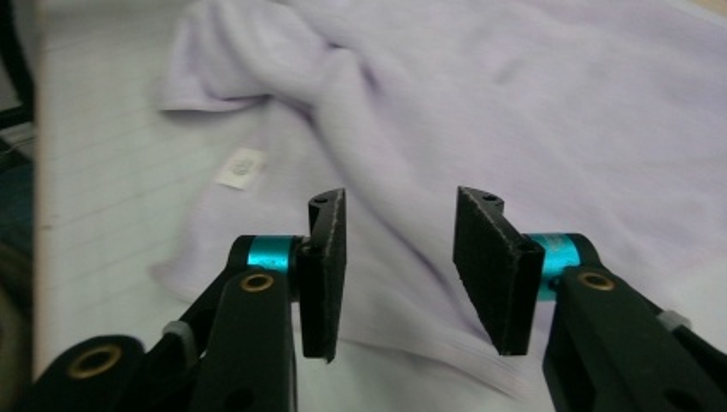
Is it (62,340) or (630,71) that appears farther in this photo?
(630,71)

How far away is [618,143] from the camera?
8.66 inches

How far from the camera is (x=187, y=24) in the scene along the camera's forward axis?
0.31 metres

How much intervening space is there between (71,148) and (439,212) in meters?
0.23

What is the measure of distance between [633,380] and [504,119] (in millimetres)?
203

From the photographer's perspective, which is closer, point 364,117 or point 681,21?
point 364,117

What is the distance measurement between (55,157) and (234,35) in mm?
155

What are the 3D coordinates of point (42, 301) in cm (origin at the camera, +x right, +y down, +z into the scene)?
(-15.0, 4.5, 17.3)

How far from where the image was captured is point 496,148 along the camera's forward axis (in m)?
0.21

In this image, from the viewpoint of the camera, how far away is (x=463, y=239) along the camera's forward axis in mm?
104

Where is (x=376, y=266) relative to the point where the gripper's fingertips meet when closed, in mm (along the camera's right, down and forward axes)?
(-2, 23, 65)

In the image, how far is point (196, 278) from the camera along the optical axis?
177mm

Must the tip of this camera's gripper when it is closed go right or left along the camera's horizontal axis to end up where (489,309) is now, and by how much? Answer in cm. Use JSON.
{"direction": "right", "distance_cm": 2.0}

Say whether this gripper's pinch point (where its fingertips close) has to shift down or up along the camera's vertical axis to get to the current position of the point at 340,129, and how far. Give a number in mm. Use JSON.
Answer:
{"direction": "up", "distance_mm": 52}

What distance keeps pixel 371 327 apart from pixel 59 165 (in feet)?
0.69

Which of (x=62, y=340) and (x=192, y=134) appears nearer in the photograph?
(x=62, y=340)

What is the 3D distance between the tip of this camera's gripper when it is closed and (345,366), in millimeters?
73

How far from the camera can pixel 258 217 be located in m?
0.20

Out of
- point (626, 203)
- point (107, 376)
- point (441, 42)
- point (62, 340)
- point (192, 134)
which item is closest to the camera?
point (107, 376)

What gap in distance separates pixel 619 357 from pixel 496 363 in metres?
0.11

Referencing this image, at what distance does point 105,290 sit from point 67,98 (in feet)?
0.55

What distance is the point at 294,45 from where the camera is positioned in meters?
0.29

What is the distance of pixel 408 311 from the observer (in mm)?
165

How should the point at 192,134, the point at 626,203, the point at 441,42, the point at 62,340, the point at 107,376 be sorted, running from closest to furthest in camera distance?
the point at 107,376 → the point at 62,340 → the point at 626,203 → the point at 192,134 → the point at 441,42

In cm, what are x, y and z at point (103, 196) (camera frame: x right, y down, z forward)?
(-14.5, -0.5, 20.8)

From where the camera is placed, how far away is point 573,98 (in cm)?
24.4

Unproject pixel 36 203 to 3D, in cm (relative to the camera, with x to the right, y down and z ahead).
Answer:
(-18.4, -0.1, 20.8)
